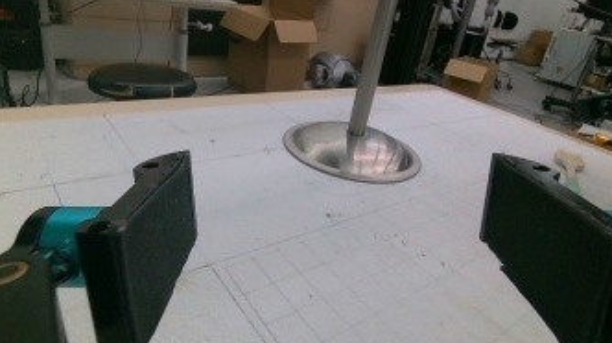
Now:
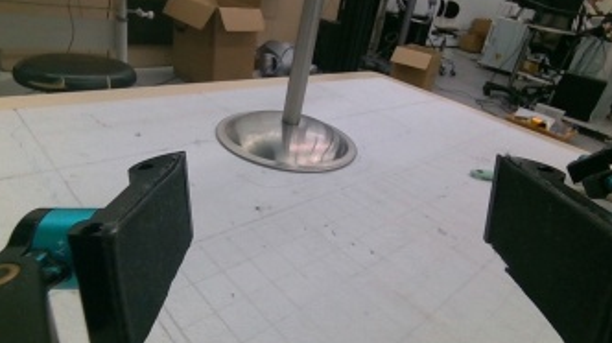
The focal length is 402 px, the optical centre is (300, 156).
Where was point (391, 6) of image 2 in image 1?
[445, 18]
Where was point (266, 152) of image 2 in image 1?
[331, 161]
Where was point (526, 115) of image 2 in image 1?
[591, 132]
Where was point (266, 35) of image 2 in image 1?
[318, 47]
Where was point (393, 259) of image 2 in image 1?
[465, 272]
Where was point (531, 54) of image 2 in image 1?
[597, 67]
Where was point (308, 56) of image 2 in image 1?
[377, 67]
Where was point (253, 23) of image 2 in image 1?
[306, 34]
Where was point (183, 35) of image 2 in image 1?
[238, 47]
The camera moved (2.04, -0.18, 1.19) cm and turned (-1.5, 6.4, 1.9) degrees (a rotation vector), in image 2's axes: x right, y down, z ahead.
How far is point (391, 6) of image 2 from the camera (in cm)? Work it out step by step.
In image 1: (445, 18)
Lens distortion: small
Corrected for the turn = (445, 18) rotated by (1.5, -6.4, -1.9) degrees = (392, 7)
Shift in x = 392 − 391 = 1 px, too small to triangulate
Depth ≈ 367.5 cm
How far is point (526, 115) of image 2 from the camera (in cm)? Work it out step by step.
In image 1: (591, 132)
Lens distortion: small
Corrected for the turn = (591, 132) rotated by (1.5, -6.4, -1.9) degrees = (527, 115)
Shift in x = 527 − 526 = 1 px, too small to triangulate
Depth ≈ 278.1 cm
